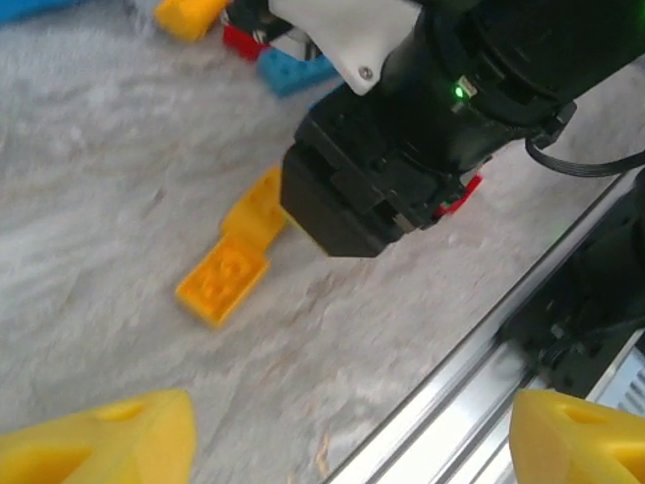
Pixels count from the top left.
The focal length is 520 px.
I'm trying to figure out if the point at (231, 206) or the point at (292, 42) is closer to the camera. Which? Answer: point at (292, 42)
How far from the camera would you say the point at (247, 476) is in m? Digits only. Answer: 0.290
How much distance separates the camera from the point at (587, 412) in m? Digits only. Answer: 0.079
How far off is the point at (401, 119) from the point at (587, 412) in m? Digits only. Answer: 0.134
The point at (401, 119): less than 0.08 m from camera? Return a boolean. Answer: false
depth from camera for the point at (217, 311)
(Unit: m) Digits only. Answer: 0.301
